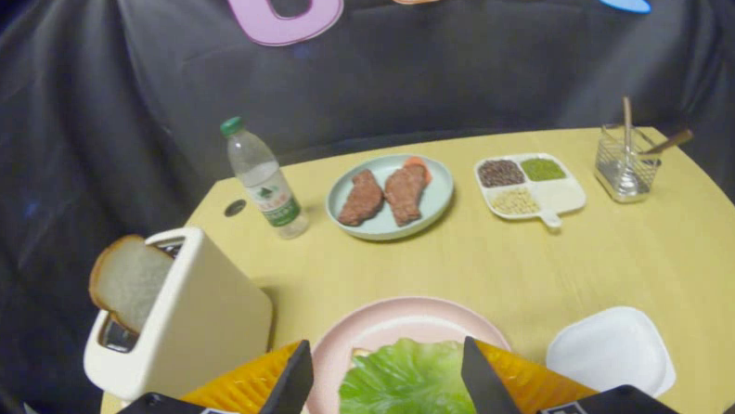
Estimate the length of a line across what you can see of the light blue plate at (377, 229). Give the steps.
Physical size ≈ 21.8 cm
Opposite edges: (326, 209), (453, 186)
Apparent size = √((453 - 326)² + (209 - 186)²) = 129 px
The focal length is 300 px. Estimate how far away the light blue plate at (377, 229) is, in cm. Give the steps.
Depth = focal length · physical size / apparent size = 300 · 21.8 / 129 = 50.7 cm
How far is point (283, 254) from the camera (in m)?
0.473
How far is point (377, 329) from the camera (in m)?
0.325
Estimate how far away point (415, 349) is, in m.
0.288
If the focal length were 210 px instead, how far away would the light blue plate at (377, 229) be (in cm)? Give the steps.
Depth = focal length · physical size / apparent size = 210 · 21.8 / 129 = 35.5 cm
